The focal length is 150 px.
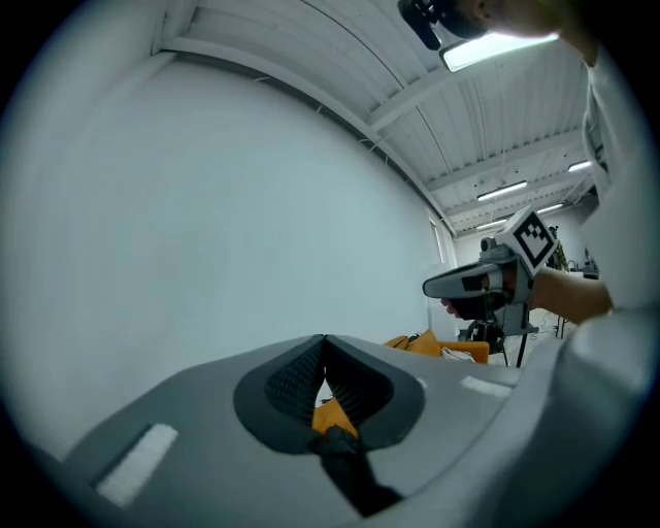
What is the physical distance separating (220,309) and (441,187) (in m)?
3.40

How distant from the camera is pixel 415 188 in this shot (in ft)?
8.30

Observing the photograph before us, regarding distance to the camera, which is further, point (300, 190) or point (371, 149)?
point (371, 149)

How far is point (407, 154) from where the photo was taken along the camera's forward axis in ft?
5.96

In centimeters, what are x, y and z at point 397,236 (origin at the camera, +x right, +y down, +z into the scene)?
(68.8, -25.9, 148.8)

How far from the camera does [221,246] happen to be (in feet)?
1.65

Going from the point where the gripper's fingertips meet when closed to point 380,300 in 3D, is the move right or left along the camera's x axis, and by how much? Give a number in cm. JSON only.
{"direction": "right", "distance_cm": 34.9}

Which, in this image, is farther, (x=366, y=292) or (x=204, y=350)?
(x=366, y=292)

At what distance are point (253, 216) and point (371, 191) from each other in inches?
44.12

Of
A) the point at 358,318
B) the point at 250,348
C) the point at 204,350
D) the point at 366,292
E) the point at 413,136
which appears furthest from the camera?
the point at 413,136

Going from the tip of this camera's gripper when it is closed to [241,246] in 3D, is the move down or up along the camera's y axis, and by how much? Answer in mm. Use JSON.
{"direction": "up", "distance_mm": 113}

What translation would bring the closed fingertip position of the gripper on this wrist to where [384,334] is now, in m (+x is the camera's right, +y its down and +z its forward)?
(0.377, 0.458, 0.897)

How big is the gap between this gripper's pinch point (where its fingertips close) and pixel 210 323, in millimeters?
534

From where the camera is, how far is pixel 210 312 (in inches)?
17.12

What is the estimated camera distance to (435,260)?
8.059ft

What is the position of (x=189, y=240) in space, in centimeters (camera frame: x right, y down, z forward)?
(-48.5, -7.5, 43.0)

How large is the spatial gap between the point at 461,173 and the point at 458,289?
10.651 feet

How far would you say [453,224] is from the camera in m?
4.36

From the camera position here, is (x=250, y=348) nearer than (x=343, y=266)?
Yes

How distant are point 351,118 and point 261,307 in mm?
1717

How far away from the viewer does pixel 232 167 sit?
1.886 feet

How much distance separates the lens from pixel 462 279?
0.16 m

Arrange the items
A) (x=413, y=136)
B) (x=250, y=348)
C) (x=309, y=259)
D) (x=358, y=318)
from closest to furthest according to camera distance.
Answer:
1. (x=250, y=348)
2. (x=309, y=259)
3. (x=358, y=318)
4. (x=413, y=136)

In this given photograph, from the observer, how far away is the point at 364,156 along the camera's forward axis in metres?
1.45

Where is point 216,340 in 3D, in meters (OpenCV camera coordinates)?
(-0.380, 0.264, 0.421)

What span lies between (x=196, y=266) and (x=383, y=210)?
144.8cm

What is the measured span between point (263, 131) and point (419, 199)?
2.83m
